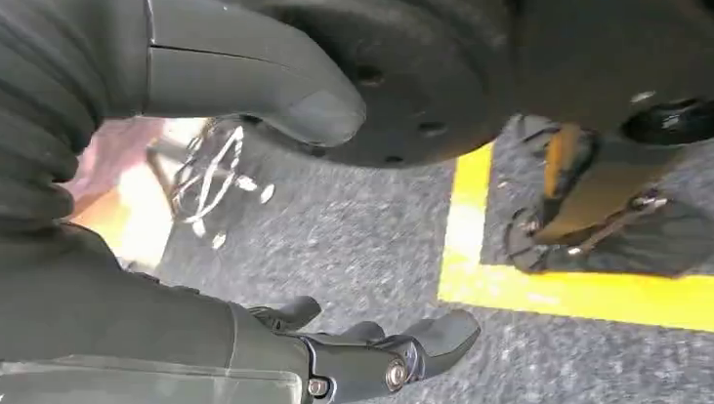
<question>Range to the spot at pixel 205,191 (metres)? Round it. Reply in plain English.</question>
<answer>The estimated depth of the spot at pixel 205,191 from the camera is 1.21 m.</answer>
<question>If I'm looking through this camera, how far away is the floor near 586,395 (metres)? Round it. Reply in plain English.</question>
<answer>The floor near 586,395 appears at a camera distance of 0.49 m.</answer>
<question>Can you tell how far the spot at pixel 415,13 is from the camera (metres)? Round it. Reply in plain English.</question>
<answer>The camera is separated from the spot at pixel 415,13 by 0.10 m.</answer>
